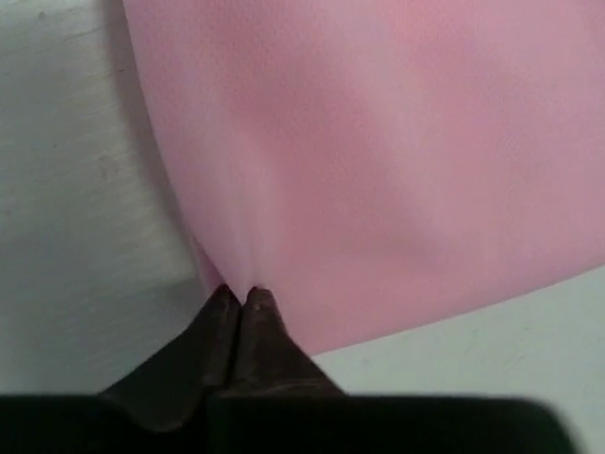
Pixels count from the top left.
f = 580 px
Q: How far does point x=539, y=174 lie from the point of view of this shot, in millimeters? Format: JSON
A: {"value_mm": 179}
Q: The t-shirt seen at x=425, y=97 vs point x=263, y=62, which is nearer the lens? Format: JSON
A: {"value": "point x=263, y=62"}
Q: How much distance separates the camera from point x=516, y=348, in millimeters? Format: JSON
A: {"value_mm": 221}
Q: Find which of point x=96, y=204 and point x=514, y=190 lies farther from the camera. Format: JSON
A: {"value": "point x=514, y=190"}
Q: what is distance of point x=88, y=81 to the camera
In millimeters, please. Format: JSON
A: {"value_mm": 123}
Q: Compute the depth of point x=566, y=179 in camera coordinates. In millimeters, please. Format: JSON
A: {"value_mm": 183}
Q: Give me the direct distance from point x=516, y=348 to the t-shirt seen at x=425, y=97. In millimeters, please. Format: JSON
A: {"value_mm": 114}
